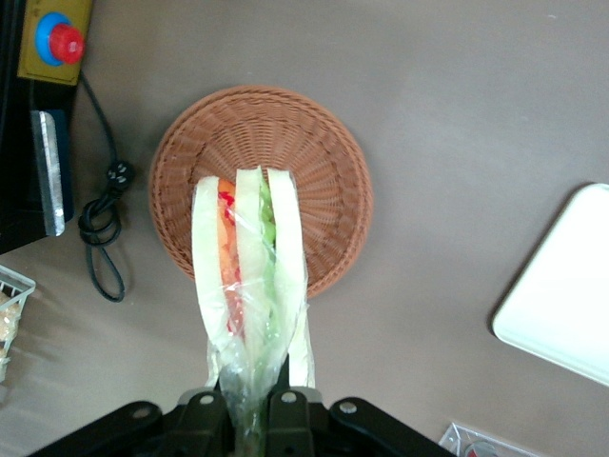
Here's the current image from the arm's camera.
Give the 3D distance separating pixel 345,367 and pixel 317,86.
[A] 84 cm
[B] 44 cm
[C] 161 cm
B

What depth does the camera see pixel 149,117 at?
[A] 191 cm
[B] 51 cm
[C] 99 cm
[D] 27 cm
B

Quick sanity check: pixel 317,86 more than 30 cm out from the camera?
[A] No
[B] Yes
B

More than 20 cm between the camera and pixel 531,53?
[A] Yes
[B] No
A

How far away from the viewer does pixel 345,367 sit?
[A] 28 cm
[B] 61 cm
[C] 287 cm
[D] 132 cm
B

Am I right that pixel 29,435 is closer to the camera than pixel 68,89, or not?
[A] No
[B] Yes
A

